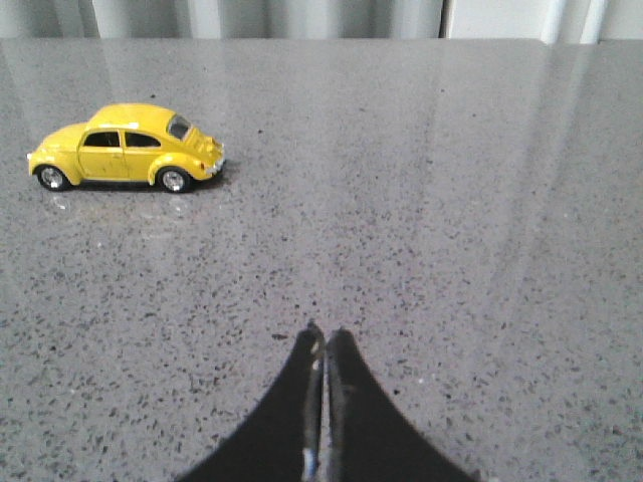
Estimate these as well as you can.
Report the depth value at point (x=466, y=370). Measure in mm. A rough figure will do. 183
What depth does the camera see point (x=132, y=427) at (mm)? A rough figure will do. 162
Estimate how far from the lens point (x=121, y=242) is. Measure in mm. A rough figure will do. 249
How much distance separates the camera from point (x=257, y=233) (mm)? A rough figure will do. 256
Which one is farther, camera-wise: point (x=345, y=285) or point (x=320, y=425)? point (x=345, y=285)
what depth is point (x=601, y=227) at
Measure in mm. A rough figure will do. 263
